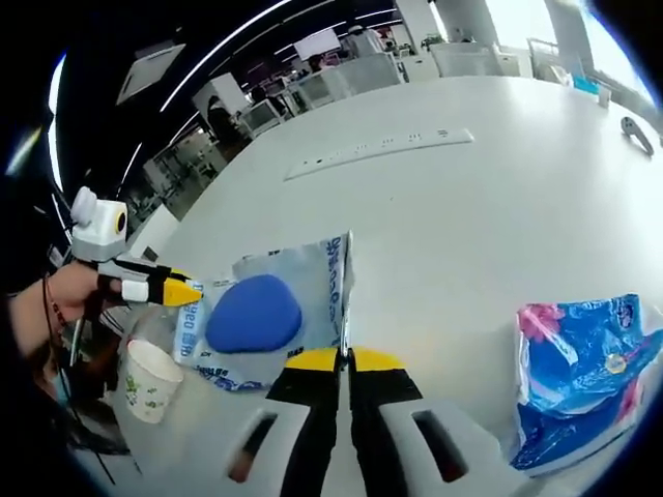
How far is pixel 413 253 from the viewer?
16.2 cm

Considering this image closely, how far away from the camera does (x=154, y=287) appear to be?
0.537 feet

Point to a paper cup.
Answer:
(148, 380)

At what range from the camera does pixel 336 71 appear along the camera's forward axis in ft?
3.48

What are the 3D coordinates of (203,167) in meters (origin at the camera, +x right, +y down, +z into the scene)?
(-2.812, -1.752, 3.579)

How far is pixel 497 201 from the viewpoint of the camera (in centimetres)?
15.6

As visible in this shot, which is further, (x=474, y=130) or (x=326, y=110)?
(x=326, y=110)

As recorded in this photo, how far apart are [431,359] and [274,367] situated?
110 millimetres

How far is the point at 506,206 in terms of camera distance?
0.15 meters

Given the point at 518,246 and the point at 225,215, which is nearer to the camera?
the point at 518,246

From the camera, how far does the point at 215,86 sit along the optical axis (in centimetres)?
324.2

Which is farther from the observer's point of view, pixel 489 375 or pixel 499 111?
pixel 499 111

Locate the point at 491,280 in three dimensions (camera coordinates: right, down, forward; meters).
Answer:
(0.102, 0.019, 0.122)

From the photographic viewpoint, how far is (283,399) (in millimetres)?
63

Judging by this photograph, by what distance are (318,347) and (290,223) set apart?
163 mm

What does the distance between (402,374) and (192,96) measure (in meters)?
6.11

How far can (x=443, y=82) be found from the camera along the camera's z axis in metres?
0.47

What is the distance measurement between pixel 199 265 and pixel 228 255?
7.9 cm
